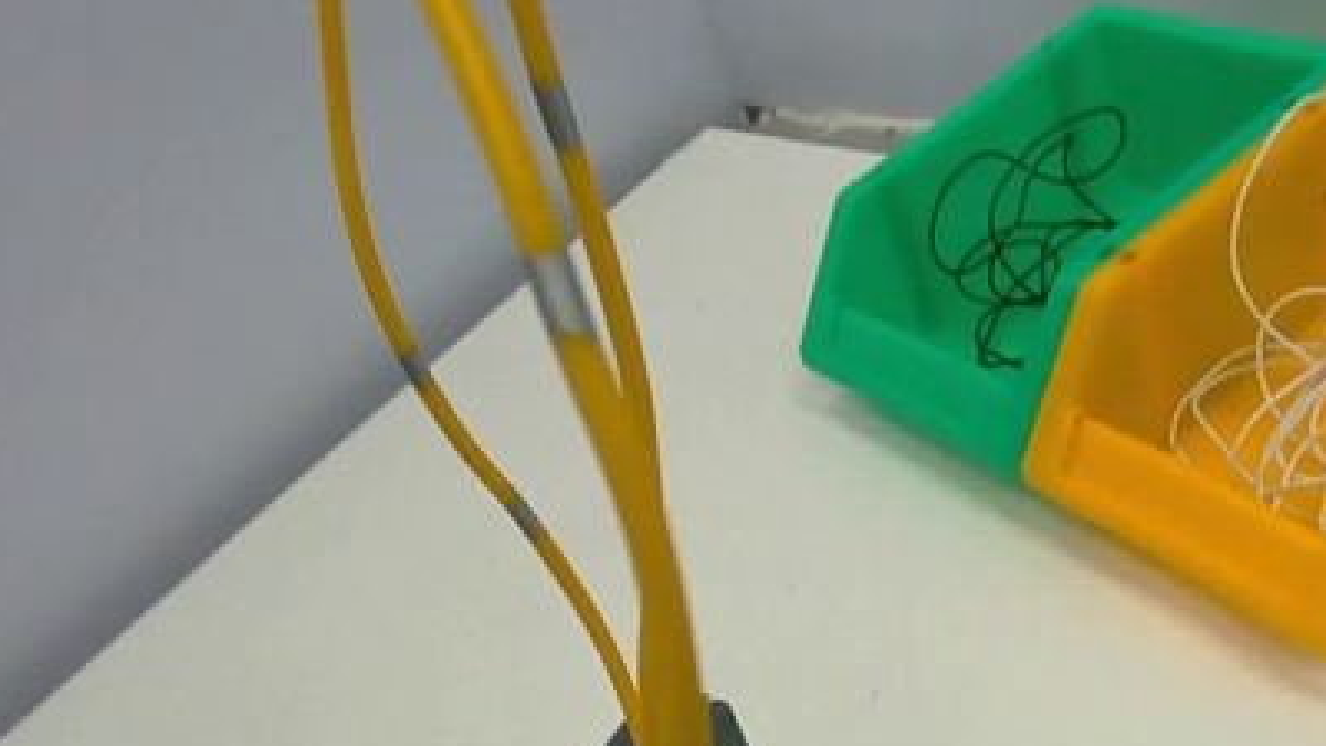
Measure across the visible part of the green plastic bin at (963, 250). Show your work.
True size ≈ 18.2 cm
Opposite edges: (877, 399), (1183, 20)
Size in the image = √((1183 − 877)² + (399 − 20)²) = 487 px
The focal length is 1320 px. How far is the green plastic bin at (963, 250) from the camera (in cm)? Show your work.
Depth = focal length × true size ÷ size in the image = 1320 × 18.2 ÷ 487 = 49.3 cm
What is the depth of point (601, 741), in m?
0.45
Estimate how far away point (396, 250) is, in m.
0.66
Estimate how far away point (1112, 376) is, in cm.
41.4
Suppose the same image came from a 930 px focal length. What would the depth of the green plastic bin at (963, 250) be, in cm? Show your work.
Depth = focal length × true size ÷ size in the image = 930 × 18.2 ÷ 487 = 34.8 cm
